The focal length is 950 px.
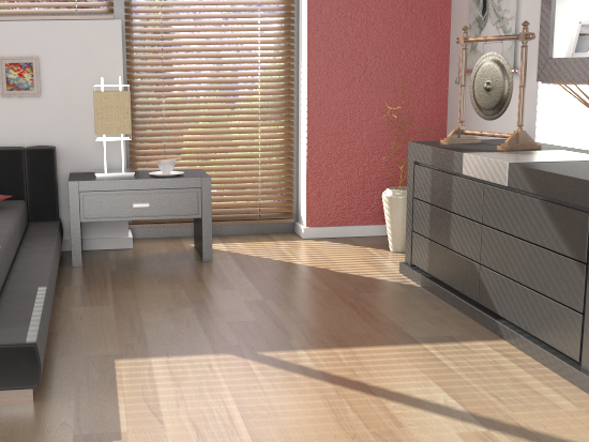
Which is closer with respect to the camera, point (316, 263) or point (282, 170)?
point (316, 263)

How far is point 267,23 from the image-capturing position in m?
5.34

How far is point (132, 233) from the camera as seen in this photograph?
539 centimetres

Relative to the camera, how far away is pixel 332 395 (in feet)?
9.11

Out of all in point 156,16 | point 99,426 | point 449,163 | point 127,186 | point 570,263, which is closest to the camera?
point 99,426

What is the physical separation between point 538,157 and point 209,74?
232cm

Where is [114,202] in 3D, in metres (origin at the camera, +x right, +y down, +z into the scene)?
(-0.88, -0.09, 4.61)

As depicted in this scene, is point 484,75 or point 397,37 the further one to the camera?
point 397,37

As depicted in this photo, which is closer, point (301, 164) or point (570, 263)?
point (570, 263)

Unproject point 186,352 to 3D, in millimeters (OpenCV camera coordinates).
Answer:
(-364, 446, 3184)

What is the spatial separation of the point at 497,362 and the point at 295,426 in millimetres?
883

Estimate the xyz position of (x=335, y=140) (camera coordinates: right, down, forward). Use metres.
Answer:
(0.22, -0.44, 5.35)

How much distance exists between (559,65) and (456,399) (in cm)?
192

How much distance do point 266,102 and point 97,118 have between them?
1.15 metres

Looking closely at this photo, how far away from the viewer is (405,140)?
196 inches

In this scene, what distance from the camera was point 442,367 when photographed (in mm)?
3056

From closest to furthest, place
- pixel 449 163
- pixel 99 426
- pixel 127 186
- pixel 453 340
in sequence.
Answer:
pixel 99 426
pixel 453 340
pixel 449 163
pixel 127 186

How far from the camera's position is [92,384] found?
2.84 m

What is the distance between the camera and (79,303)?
386 centimetres

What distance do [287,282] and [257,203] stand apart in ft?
4.22

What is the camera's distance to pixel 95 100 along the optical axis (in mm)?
4646

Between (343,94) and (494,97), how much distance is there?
1424 millimetres

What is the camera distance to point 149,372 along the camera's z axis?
117 inches
